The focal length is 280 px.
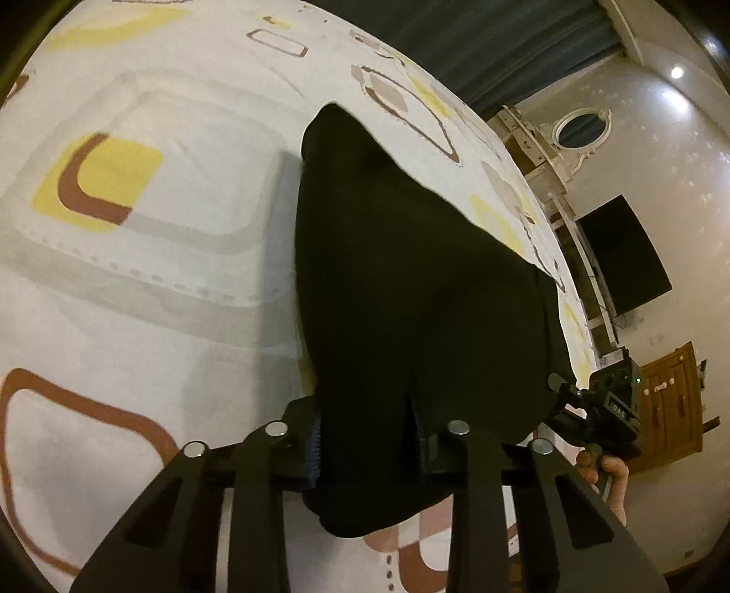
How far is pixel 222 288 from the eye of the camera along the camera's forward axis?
0.424 ft

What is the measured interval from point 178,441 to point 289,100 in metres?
0.310

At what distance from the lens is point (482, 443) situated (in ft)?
0.226

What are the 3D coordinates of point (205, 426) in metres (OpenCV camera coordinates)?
(-0.071, 0.053, 0.099)

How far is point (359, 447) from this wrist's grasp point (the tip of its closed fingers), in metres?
0.039

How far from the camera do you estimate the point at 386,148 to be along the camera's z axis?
0.306m

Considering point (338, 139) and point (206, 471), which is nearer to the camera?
point (206, 471)

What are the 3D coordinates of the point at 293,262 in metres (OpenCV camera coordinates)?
(-0.045, -0.026, 0.164)

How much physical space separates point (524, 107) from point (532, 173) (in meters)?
1.279

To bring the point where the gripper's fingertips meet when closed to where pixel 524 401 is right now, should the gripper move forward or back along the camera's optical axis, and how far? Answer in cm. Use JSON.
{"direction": "forward", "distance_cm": 6.4}

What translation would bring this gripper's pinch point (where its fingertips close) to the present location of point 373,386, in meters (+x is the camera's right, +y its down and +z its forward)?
(0.002, -0.003, -0.024)

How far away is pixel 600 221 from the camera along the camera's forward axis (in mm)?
1527

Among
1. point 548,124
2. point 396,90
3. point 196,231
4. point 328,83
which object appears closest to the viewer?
point 196,231

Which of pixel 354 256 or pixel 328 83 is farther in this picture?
pixel 328 83

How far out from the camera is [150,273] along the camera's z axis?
0.347 feet

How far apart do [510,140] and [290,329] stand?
297.3 cm

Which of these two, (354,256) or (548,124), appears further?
(548,124)

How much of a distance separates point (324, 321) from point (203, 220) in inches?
3.71

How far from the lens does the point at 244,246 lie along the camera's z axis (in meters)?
0.145

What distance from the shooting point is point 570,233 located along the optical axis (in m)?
1.657

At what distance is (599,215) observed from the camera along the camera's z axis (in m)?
1.538

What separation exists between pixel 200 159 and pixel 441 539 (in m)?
0.314

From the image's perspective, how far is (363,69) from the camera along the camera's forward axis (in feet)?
1.415

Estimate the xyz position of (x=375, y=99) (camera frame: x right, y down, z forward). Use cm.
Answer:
(1.3, -34.2, 37.4)

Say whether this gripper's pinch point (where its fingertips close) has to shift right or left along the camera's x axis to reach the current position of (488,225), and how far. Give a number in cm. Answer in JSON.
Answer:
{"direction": "right", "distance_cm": 20.0}

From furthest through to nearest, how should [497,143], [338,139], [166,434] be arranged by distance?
1. [497,143]
2. [338,139]
3. [166,434]

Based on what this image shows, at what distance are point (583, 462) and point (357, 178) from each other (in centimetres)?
37.2
